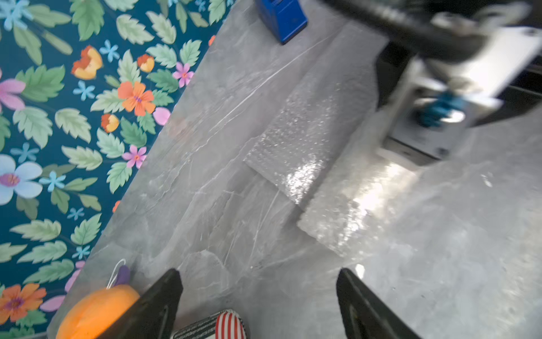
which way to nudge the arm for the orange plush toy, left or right Left.
